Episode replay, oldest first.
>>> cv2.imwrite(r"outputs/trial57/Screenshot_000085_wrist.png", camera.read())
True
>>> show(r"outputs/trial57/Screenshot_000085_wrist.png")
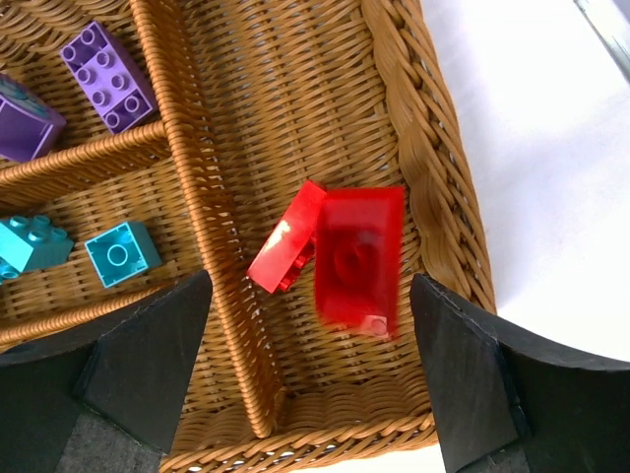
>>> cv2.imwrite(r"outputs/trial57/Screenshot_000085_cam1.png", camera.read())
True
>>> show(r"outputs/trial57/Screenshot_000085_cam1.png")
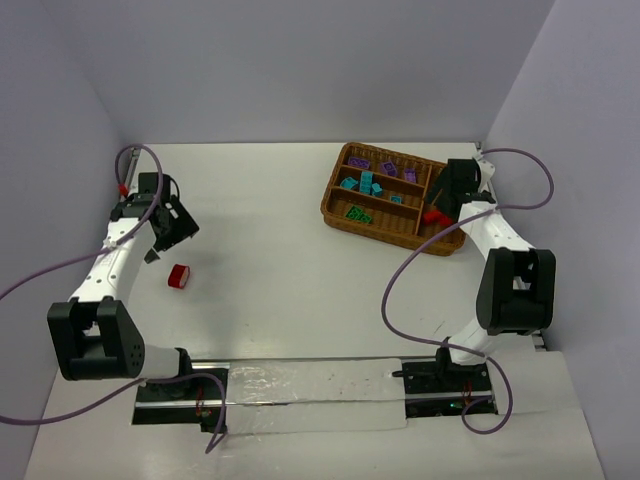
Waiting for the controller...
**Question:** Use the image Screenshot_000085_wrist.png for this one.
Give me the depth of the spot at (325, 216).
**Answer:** 18 centimeters

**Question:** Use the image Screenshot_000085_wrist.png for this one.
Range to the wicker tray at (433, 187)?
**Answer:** 18 centimeters

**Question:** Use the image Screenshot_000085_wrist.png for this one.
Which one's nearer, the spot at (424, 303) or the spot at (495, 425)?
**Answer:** the spot at (495, 425)

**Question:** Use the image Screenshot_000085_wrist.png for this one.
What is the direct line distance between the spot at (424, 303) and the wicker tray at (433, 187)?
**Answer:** 7 centimeters

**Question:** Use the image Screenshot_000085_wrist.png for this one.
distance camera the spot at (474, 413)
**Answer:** 9 centimeters

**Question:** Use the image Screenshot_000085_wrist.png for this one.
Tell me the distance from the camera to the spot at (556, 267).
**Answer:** 23 centimeters

